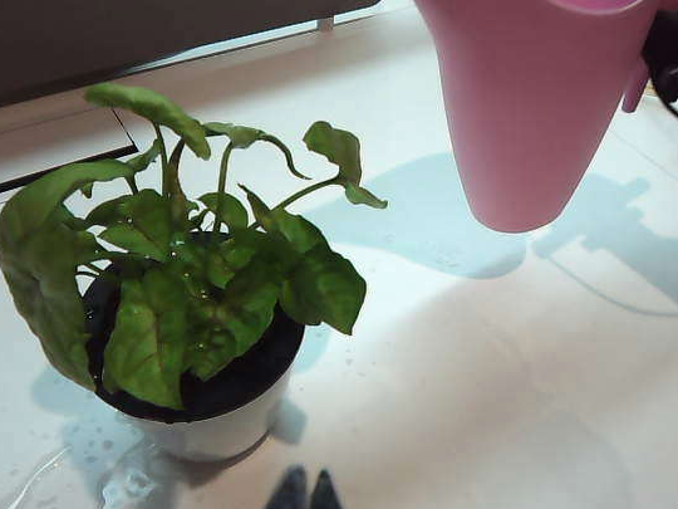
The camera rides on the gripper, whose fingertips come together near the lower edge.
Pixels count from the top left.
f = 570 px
- is the plant at column 193, row 285 on the gripper's right side
Return JSON.
- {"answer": false}
- How far would the fingers have to move in a straight line to touch the can at column 531, row 84? Use cm. A rough figure will do. Return JSON.
- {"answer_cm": 34}
- In gripper-forward terms, how far away is the plant at column 193, row 285 from the tips? Use cm. A rough figure will do. Return JSON.
- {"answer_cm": 16}
